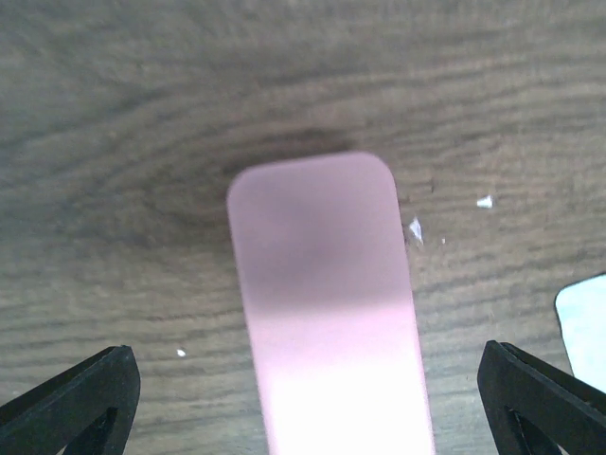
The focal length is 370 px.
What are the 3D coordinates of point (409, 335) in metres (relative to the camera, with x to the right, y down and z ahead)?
(0.041, 0.041, 0.146)

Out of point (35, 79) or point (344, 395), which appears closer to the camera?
point (344, 395)

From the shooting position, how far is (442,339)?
0.597 ft

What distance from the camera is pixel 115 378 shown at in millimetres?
85

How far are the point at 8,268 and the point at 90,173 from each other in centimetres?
5.9

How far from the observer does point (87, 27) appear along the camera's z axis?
17.2cm

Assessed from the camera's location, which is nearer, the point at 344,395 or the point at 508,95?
the point at 344,395

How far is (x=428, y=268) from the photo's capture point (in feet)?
0.594

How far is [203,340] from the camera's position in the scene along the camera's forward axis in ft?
0.581

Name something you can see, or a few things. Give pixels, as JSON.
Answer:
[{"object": "pink case", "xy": [322, 284]}]

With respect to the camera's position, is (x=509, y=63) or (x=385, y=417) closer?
(x=385, y=417)

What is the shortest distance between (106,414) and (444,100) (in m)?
0.182

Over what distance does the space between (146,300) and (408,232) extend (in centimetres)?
13.0

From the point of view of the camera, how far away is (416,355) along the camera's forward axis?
147mm

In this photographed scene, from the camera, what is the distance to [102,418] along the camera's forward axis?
0.081 metres

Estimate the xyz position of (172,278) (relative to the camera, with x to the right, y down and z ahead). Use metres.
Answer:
(-0.064, 0.022, 0.176)

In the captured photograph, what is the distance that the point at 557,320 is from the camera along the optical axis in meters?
0.184

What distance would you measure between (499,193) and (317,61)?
110 millimetres
